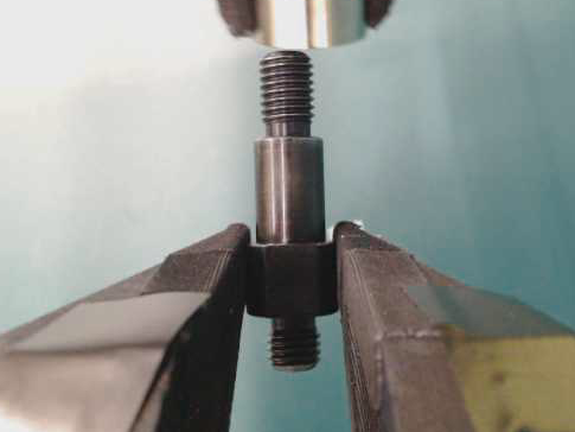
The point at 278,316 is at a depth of 15.5 cm.
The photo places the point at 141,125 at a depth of 27.1 cm.
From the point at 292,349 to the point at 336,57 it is 14.3 cm.
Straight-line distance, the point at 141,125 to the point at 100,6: 5.9 cm.
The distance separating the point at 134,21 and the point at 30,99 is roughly 4.8 cm.
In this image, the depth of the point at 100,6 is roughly 29.7 cm.
